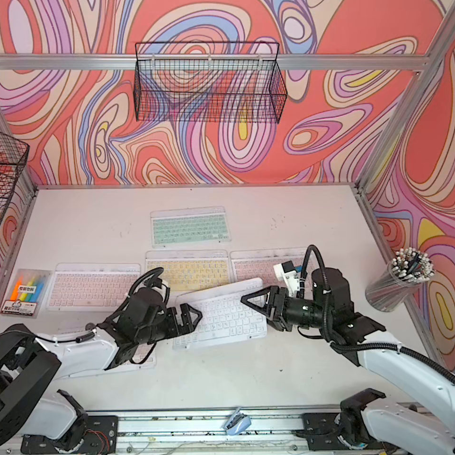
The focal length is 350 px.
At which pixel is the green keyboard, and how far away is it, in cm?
(177, 226), 111.7 cm
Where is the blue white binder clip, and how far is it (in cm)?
(240, 422), 75.1 cm
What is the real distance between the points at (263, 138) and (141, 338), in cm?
73.5
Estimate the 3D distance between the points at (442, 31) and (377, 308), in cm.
71.5
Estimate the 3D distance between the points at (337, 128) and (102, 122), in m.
0.74
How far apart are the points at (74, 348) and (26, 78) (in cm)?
76.9
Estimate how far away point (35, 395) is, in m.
0.45
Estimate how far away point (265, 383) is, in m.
0.82
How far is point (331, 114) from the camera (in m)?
1.05
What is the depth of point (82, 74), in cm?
95.7
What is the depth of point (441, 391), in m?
0.47
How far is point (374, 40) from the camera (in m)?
0.90
